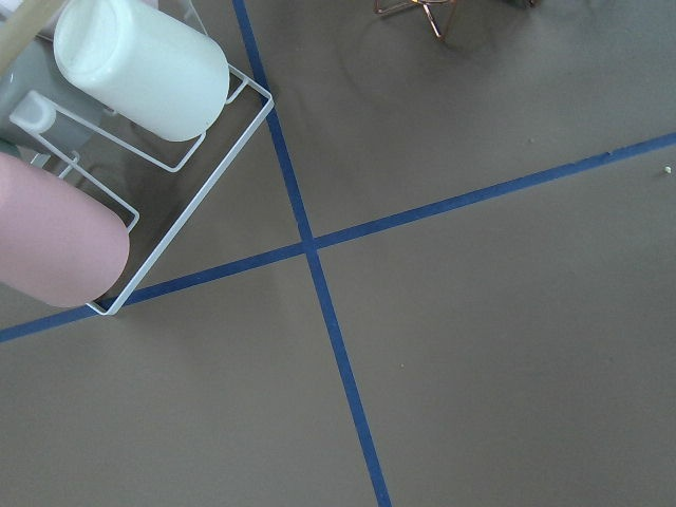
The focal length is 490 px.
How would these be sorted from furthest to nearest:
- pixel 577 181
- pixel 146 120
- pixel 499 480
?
pixel 577 181
pixel 499 480
pixel 146 120

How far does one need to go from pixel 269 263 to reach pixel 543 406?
0.25m

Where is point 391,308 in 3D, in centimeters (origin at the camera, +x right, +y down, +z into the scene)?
(4.3, 4.3, 40.3)

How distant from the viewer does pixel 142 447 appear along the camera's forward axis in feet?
1.28

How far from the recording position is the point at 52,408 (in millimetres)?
395

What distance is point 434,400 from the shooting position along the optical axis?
1.292ft

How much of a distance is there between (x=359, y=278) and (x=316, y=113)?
146mm

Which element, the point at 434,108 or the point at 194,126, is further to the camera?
the point at 434,108

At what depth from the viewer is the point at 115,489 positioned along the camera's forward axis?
0.39 m

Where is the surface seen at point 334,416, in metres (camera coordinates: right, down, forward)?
(-0.003, 0.128, 0.393)

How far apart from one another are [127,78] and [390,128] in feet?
0.71

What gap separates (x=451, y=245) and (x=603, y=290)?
129 millimetres

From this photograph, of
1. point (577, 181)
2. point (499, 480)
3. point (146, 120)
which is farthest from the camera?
point (577, 181)

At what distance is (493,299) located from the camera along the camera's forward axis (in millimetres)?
403

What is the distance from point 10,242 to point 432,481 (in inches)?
13.21

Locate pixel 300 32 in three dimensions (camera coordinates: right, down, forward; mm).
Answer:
(-33, -197, 431)

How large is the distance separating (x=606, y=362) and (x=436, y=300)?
0.14m

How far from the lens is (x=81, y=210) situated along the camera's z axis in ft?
1.01

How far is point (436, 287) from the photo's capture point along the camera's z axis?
404mm

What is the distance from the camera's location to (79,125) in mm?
316

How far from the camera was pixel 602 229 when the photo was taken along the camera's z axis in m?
0.41

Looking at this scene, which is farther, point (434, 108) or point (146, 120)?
point (434, 108)
